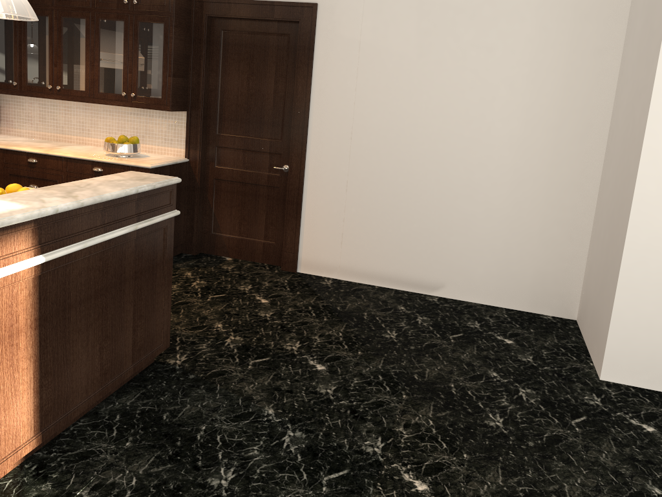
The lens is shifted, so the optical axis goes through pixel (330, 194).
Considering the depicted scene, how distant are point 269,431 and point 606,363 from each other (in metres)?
2.17

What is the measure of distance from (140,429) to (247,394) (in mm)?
589

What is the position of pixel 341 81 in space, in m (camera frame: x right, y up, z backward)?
(0.08, 0.95, -4.79)

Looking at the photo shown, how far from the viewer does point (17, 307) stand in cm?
216

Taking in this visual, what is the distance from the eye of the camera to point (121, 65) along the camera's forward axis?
4984 millimetres

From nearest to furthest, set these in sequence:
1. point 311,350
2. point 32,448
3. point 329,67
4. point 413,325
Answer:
point 32,448 < point 311,350 < point 413,325 < point 329,67

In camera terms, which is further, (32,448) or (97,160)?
(97,160)

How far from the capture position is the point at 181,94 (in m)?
5.06

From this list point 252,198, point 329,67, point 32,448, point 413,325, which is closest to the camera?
point 32,448

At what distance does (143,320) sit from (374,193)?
2382mm

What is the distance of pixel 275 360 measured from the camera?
3471 millimetres

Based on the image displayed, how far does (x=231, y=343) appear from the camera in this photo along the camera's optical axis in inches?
143

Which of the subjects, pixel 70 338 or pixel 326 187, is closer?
pixel 70 338

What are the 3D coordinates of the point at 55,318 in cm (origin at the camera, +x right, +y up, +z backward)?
(-114, -52, -237)

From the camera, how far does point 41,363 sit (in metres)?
2.33

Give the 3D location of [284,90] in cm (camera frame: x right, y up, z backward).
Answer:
(-41, 91, -502)

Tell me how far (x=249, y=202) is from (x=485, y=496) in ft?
11.2

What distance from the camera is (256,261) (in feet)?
17.5

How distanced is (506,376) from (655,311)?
970 millimetres

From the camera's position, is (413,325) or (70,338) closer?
(70,338)

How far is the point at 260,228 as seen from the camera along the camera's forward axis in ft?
17.4

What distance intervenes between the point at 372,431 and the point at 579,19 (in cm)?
329

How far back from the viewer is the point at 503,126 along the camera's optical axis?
4492 mm
